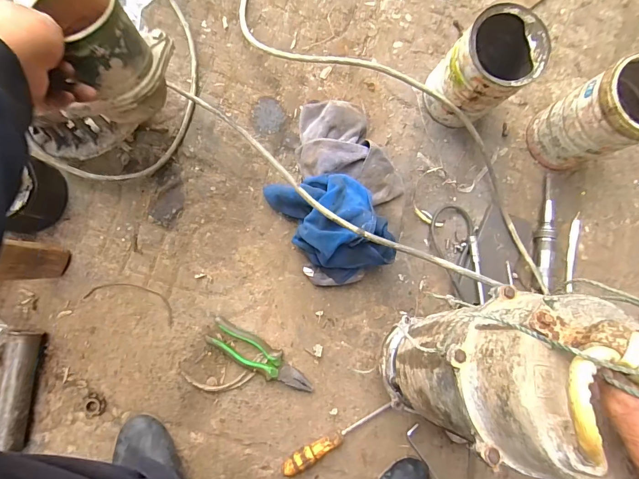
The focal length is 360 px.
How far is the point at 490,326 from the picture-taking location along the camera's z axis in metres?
0.33

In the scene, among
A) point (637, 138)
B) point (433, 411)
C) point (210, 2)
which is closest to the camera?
point (433, 411)

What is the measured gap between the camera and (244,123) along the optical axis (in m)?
0.65

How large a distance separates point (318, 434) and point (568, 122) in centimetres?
68.2

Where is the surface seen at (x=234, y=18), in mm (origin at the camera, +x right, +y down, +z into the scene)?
(-158, -409, 672)

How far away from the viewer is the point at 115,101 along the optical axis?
1.390 ft

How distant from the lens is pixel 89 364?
58.2 centimetres

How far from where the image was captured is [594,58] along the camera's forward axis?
2.542 ft

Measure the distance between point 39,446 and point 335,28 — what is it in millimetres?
862

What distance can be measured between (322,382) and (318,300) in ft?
0.46

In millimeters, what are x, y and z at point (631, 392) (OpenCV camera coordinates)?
(205, 100, 238)

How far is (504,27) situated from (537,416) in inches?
24.70

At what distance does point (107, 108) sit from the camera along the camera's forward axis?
16.95 inches

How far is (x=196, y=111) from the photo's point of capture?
0.64 meters

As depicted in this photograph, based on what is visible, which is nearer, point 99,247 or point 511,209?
point 99,247

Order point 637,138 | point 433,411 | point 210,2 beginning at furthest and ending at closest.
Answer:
point 210,2
point 637,138
point 433,411

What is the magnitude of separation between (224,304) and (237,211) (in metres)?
0.16

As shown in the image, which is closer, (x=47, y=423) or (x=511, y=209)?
(x=47, y=423)

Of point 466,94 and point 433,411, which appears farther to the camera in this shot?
point 466,94

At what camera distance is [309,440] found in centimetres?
61.0

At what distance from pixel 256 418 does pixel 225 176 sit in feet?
1.36

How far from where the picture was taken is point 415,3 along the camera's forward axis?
0.73m

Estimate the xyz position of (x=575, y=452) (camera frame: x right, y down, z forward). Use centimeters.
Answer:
(18.0, 15.0, 25.4)
